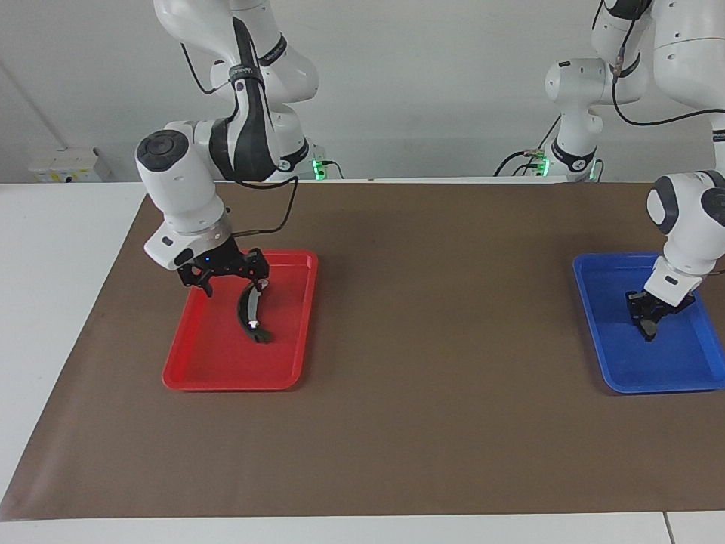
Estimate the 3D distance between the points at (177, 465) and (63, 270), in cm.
57.1
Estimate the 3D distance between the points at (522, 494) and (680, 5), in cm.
84.9
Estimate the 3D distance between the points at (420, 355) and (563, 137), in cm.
74.0
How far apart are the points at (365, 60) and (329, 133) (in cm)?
35.1
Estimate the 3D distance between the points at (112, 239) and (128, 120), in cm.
90.1
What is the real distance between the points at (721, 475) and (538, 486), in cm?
33.1
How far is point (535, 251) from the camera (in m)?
1.117
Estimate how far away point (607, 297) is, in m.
1.042
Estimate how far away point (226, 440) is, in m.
0.849
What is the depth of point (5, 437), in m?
0.841
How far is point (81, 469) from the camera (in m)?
0.814
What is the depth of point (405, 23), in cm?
151.7
